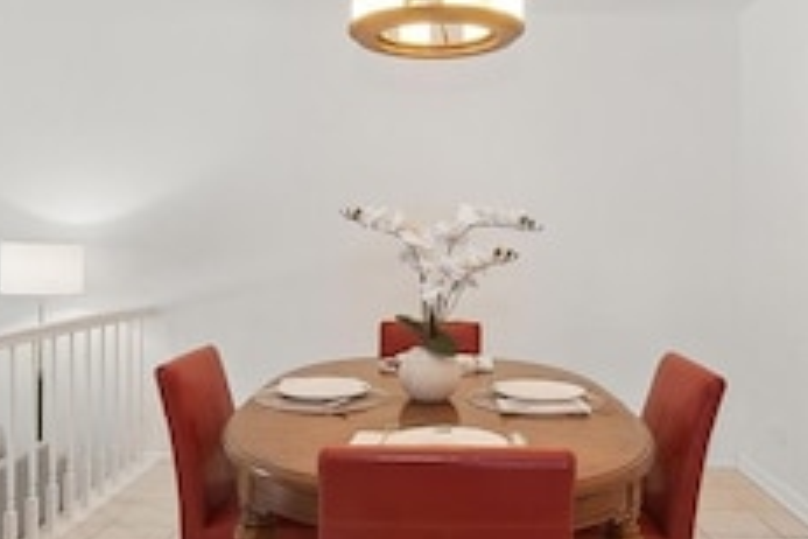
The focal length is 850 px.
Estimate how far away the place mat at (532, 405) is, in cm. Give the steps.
Opposite edges: (493, 407), (591, 403)
True span ≈ 26.7 cm
Span in pixels = √((591 − 493)² + (407 − 403)²) = 98 px
Depth = focal length × true span / span in pixels = 850 × 26.7 / 98 = 231.6 cm
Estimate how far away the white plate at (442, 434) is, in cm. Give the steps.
Opposite edges: (385, 437), (516, 439)
True span ≈ 29.7 cm
Span in pixels = √((516 − 385)² + (439 − 437)²) = 131 px
Depth = focal length × true span / span in pixels = 850 × 29.7 / 131 = 192.7 cm
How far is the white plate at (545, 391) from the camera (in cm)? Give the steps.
Opposite edges: (494, 391), (586, 392)
True span ≈ 27.0 cm
Span in pixels = √((586 − 494)² + (392 − 391)²) = 92 px
Depth = focal length × true span / span in pixels = 850 × 27.0 / 92 = 249.5 cm
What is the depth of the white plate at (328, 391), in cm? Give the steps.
Opposite edges: (274, 390), (370, 390)
True span ≈ 27.5 cm
Span in pixels = 370 − 274 = 96 px
Depth = focal length × true span / span in pixels = 850 × 27.5 / 96 = 243.5 cm
